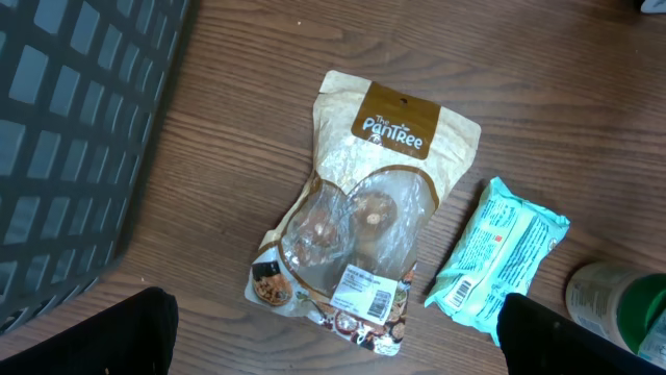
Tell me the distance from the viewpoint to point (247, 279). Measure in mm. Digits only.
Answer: 315
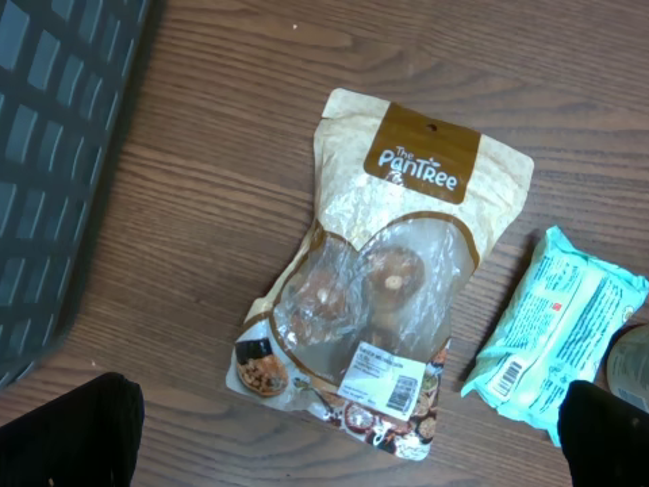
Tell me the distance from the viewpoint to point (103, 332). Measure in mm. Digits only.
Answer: 325
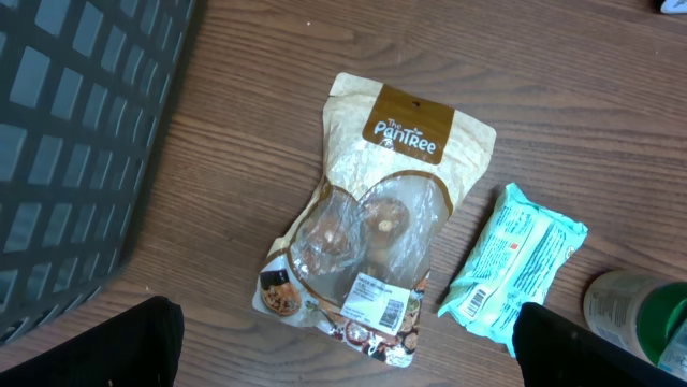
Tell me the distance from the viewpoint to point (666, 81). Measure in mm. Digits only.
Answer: 320
